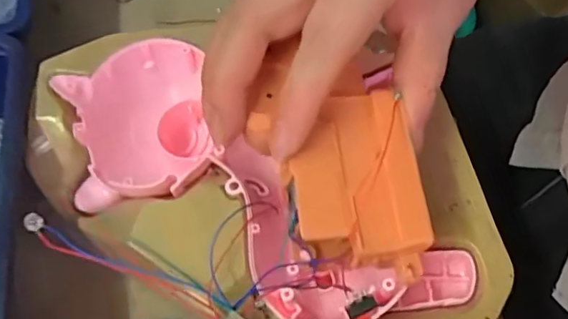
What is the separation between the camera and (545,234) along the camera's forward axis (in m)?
0.288

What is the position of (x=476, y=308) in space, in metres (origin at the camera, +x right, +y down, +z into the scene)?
(0.074, 0.057, 0.203)

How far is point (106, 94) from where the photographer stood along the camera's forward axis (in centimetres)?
25.1

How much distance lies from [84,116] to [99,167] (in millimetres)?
23

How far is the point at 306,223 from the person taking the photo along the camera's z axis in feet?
0.572

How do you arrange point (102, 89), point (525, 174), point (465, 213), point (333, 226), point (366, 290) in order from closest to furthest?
point (333, 226)
point (366, 290)
point (465, 213)
point (102, 89)
point (525, 174)

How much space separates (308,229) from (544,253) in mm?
181

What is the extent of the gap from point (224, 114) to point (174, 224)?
0.178ft

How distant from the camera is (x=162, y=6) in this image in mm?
334

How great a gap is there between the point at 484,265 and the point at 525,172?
127 mm

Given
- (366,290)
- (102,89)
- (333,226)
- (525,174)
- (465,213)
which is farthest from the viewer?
(525,174)

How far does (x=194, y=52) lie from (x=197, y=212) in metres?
0.076

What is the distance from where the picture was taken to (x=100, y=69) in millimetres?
247

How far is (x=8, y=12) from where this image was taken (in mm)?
284

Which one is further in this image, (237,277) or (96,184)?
(96,184)

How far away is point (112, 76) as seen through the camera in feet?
0.822

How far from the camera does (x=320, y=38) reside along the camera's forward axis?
0.174m

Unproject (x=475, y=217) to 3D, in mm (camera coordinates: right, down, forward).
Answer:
(82, 25, 223)

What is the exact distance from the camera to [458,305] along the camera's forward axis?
8.20 inches

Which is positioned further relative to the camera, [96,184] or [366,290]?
[96,184]

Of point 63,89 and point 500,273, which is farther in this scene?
point 63,89

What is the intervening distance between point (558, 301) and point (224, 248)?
193 millimetres

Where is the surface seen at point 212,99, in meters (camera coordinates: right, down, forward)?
(-0.024, -0.020, 0.187)
